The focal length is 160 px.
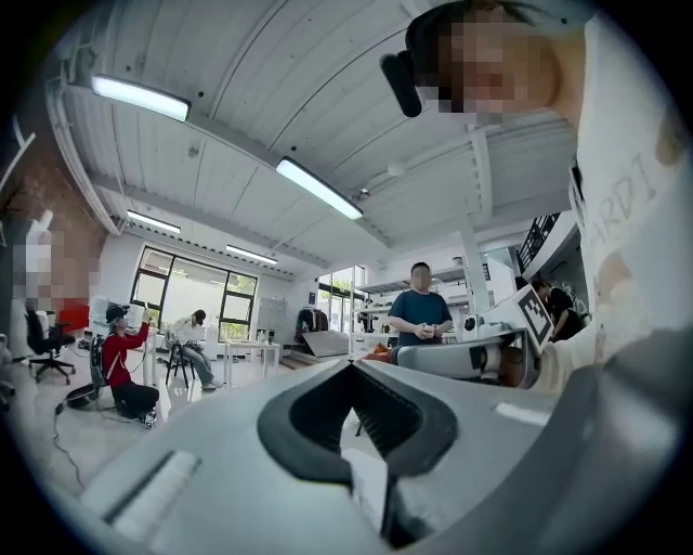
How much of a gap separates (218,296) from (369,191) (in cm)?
483.4

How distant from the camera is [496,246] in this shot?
5746 millimetres

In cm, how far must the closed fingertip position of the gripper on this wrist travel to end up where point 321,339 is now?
518.8

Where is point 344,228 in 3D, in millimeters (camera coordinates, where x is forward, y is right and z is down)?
(2986, -64, -952)

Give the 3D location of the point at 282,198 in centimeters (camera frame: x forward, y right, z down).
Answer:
(223.4, -100.5, -121.4)

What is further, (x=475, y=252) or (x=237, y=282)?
(x=237, y=282)

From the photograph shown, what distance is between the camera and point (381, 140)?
4.485 ft

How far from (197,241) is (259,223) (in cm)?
225.6

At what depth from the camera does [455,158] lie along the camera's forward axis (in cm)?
140.6

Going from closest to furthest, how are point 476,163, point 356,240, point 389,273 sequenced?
1. point 476,163
2. point 356,240
3. point 389,273

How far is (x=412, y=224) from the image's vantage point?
2776mm

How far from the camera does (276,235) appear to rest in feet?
10.61

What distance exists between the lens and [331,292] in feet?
20.97

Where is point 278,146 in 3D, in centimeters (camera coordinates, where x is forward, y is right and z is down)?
(142.5, -76.3, -145.1)

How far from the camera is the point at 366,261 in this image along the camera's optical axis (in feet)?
12.51

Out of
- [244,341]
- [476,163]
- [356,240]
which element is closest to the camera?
[476,163]

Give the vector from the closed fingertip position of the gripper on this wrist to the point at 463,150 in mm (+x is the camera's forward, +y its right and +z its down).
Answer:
(1176, 1260, -1467)

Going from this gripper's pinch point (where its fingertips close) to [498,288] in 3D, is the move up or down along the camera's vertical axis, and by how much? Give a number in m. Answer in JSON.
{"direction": "down", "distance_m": 0.399}

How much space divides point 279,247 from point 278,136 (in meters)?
2.54

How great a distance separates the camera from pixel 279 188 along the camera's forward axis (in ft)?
6.63

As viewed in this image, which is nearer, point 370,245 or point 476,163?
point 476,163

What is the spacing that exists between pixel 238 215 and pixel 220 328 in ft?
11.22

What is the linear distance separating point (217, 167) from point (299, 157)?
114.7 centimetres

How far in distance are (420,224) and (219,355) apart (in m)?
5.74

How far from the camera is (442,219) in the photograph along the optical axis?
2523 millimetres

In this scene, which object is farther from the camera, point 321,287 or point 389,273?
point 389,273

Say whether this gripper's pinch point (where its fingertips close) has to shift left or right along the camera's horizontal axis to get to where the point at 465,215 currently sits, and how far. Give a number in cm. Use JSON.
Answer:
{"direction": "right", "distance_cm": 197.5}
